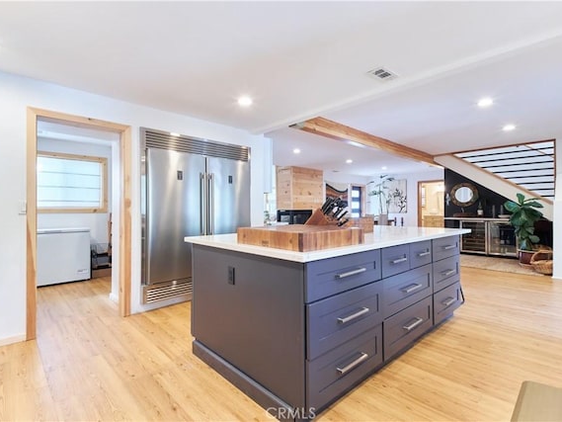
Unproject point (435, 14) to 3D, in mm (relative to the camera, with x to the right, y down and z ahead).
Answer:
(889, -1136, 1759)

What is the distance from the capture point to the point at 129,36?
1.87 m

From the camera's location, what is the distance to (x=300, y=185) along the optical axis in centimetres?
788

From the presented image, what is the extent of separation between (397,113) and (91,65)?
3172 mm

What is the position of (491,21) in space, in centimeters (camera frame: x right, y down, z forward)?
(126, -114, 184)

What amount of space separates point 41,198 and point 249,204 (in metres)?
3.36

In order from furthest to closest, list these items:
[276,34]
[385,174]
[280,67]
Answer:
[385,174] > [280,67] > [276,34]

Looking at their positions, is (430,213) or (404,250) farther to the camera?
(430,213)

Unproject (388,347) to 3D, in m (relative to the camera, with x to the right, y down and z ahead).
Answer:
(0.71, 0.90, 2.00)

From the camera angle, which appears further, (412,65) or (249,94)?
(249,94)

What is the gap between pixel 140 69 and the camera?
2313 mm

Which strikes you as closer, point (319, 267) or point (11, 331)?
point (319, 267)

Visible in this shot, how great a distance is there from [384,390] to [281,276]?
99 centimetres

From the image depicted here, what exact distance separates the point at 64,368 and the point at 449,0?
329 centimetres

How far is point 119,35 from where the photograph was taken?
6.09 feet

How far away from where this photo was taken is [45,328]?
2659 millimetres

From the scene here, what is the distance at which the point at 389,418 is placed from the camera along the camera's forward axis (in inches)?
61.7

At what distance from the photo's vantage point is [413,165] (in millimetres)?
8165

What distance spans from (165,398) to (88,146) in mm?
4845

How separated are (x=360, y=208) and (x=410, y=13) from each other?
9359 millimetres

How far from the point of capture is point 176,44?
1978 millimetres

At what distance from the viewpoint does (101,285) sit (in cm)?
420

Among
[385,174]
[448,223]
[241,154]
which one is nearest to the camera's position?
[241,154]
